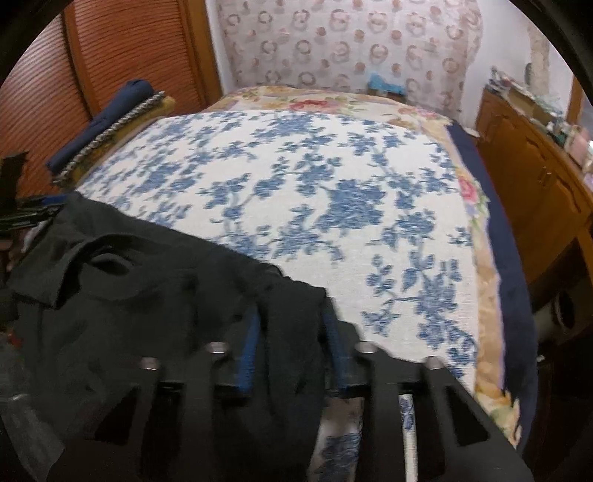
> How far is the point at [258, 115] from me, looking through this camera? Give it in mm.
The depth is 312 millimeters.
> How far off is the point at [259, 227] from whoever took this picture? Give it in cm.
It's 17.3 centimeters away.
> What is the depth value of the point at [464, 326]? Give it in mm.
Estimated at 107 millimeters.
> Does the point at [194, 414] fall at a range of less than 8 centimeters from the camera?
Yes
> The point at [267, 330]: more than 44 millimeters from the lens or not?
Yes
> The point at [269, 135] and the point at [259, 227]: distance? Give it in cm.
Around 15.6 centimeters, point to point.
